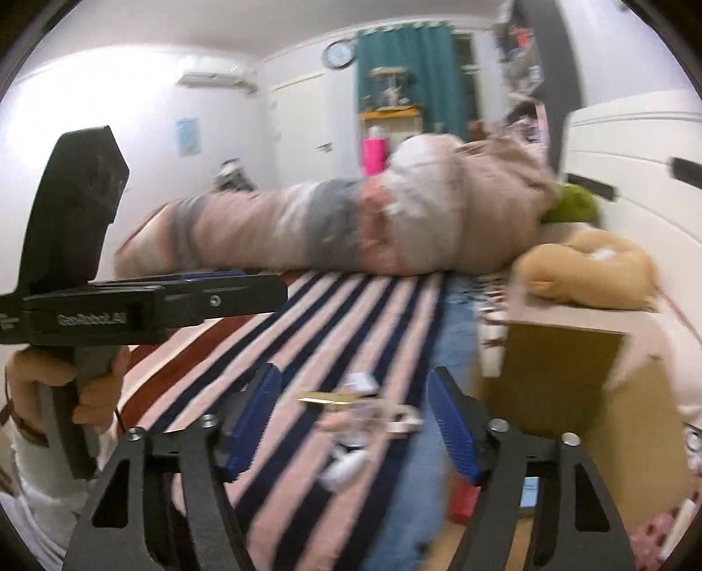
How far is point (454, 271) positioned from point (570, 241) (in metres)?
0.329

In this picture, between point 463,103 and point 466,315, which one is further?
point 463,103

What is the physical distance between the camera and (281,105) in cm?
281.4

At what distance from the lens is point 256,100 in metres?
2.664

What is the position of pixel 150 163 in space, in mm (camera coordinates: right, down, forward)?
(-1831, -1245, 1731)

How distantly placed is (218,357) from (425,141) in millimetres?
679

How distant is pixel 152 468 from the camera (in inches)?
2.38

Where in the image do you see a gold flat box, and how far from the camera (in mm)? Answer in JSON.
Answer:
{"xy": [327, 399], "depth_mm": 358}

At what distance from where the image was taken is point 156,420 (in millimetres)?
324

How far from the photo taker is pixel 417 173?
0.544 m

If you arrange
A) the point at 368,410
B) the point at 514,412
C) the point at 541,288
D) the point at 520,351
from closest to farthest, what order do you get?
the point at 520,351 → the point at 514,412 → the point at 368,410 → the point at 541,288

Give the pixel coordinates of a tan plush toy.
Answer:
(588, 272)

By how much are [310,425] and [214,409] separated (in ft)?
0.519

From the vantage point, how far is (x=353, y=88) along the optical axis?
2.418 m

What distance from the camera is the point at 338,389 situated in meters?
0.387

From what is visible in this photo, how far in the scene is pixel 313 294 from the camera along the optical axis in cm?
66.3

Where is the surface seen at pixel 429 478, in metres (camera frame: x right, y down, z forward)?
(0.089, 0.201, 0.246)

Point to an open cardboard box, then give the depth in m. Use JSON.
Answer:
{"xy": [571, 387], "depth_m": 0.184}

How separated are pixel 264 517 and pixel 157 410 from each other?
0.270m

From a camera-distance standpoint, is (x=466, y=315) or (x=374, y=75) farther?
(x=374, y=75)
